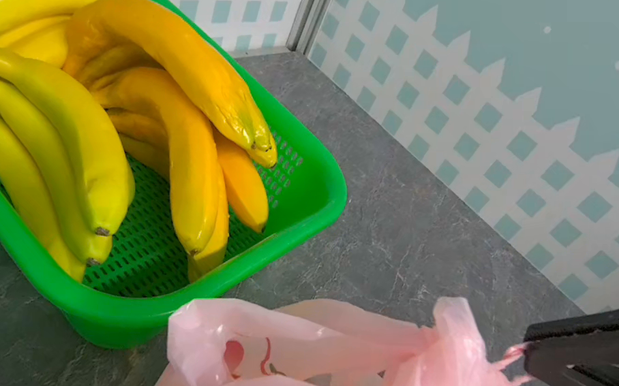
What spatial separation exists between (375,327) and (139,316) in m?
0.14

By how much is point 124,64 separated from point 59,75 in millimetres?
76

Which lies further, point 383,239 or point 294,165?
point 383,239

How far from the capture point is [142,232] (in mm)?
390

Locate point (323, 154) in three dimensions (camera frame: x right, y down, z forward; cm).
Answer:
(1.2, -2.9, 42.4)

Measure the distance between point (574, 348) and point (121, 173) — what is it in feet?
0.90

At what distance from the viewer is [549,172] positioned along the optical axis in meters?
0.66

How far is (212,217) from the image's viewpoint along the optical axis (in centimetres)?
31.9

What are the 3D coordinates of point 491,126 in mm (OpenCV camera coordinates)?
(260, -84, 694)

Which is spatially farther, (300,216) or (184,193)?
(300,216)

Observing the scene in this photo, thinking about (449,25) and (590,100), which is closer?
(590,100)

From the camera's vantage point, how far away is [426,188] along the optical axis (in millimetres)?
663

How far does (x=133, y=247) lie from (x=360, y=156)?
36.2cm

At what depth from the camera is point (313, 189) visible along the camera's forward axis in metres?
0.42

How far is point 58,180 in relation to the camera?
0.32 meters

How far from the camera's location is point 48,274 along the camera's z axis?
22.9 cm

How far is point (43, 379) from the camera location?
27.5 cm
